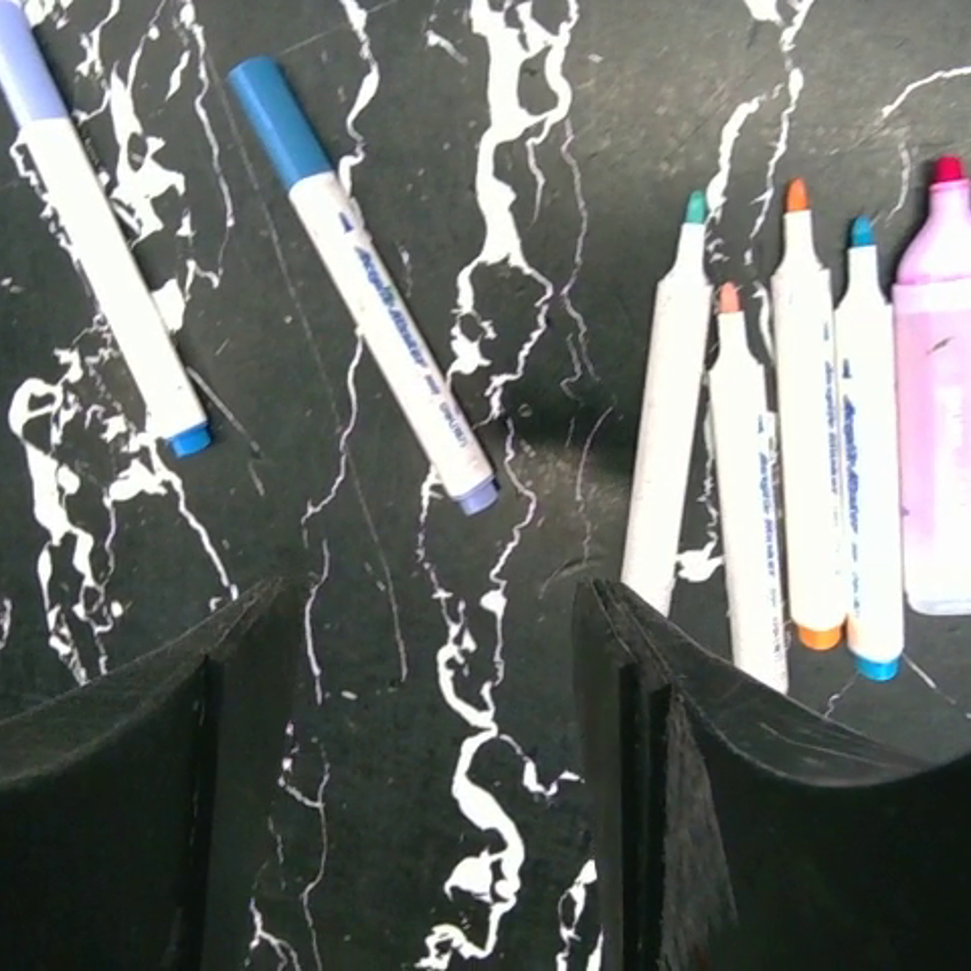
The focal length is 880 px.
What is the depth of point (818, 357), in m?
0.200
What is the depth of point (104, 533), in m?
0.268
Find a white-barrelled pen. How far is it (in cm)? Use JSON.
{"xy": [741, 415], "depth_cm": 21.0}
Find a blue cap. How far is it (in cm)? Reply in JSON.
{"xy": [257, 79], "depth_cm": 20.7}
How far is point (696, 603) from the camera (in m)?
0.233
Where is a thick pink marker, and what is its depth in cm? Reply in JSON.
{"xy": [955, 288], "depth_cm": 18.4}
